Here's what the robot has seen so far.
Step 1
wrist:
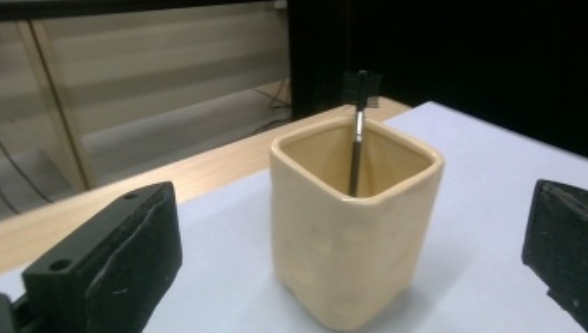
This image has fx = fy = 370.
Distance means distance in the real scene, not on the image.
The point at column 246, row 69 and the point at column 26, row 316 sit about 170 cm from each other.
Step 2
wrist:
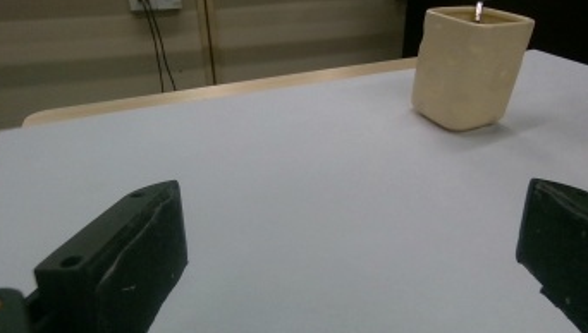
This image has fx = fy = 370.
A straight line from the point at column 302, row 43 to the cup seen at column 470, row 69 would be 143 cm long.
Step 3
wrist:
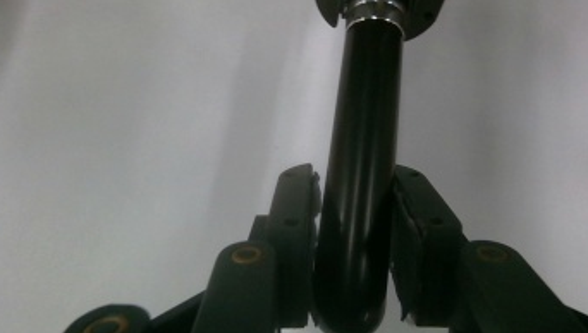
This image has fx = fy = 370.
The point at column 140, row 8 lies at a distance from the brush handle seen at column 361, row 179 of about 15 cm.
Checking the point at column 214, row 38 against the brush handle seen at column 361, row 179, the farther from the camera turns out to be the point at column 214, row 38.
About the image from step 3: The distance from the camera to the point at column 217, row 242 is 15 cm.
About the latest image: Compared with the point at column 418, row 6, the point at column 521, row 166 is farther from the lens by 7 cm.
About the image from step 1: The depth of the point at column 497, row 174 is 40 cm.
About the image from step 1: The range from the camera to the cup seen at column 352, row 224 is 18 cm.
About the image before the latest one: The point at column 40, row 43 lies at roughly 124 cm from the camera.
